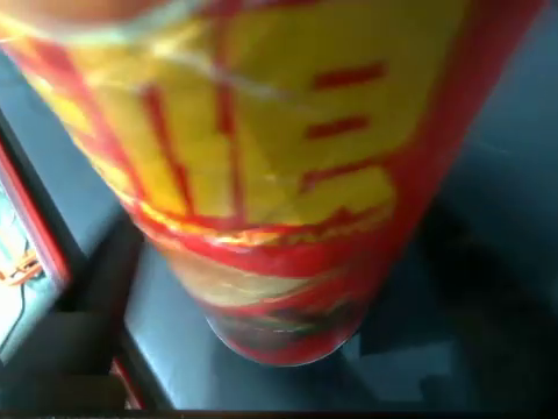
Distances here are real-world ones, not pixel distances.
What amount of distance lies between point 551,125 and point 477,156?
40 millimetres

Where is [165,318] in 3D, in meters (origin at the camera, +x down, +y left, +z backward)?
(0.047, 0.049, -0.161)

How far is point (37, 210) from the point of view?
183 mm

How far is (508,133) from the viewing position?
192mm

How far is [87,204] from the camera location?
0.184 m

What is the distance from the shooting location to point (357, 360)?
150mm

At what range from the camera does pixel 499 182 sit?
0.181 m

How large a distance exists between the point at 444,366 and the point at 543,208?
0.085 metres

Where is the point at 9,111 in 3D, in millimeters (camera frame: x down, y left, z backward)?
(-58, 158, -212)

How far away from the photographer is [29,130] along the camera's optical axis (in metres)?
0.207

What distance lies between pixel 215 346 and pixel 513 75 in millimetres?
203

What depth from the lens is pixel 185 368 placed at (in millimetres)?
151

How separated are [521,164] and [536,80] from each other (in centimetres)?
5.4

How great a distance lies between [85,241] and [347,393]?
13.3cm

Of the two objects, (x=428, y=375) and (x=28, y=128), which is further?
(x=28, y=128)

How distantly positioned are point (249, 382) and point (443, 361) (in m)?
0.075

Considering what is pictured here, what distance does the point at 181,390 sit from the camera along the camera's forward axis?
0.485 ft

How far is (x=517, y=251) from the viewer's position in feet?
0.552

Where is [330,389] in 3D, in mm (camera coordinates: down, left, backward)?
(68, -20, -145)
